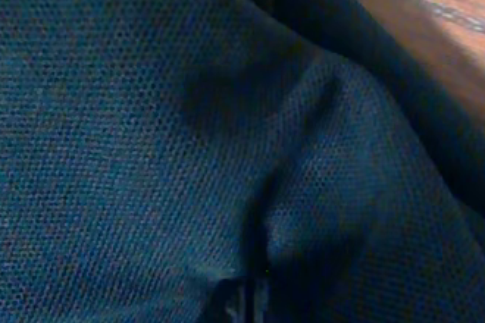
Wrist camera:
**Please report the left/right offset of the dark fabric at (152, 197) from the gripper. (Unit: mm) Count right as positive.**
-17

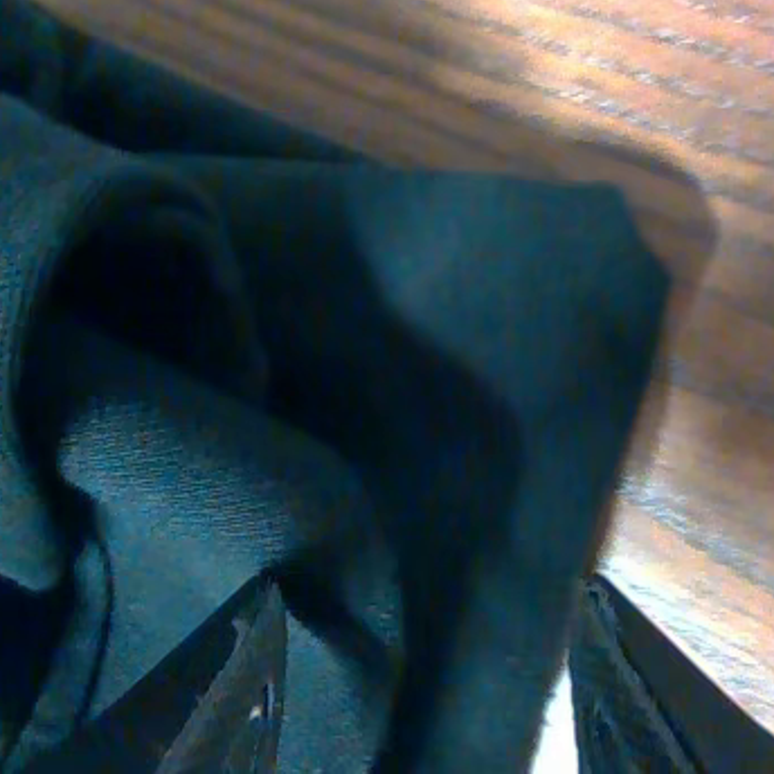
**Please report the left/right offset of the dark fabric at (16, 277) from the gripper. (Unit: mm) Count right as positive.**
-47

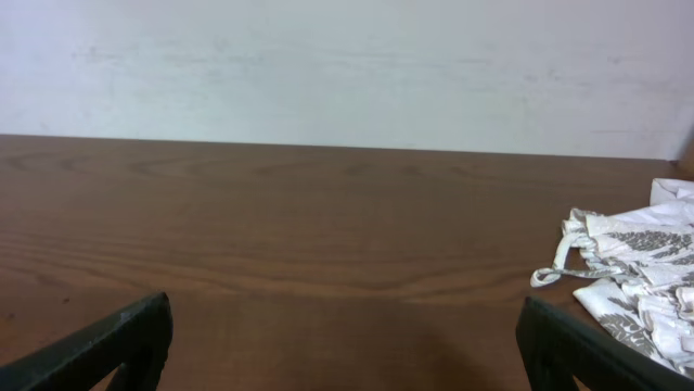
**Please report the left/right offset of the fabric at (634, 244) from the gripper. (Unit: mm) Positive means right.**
302

